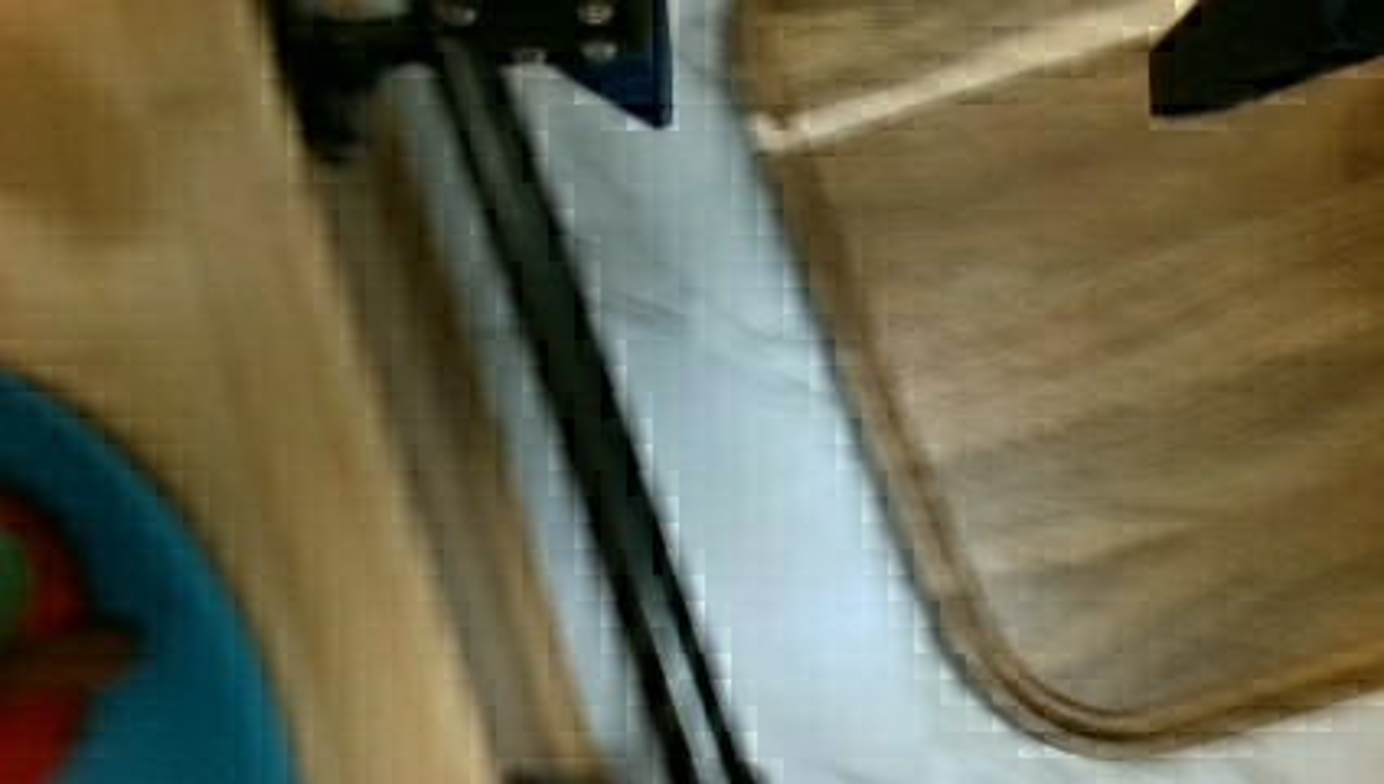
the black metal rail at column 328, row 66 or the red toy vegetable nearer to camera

the red toy vegetable

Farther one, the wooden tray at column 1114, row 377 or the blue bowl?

the wooden tray

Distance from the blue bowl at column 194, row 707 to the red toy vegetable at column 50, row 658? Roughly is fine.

29 millimeters

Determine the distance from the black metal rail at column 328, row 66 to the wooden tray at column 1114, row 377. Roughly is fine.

261 millimeters

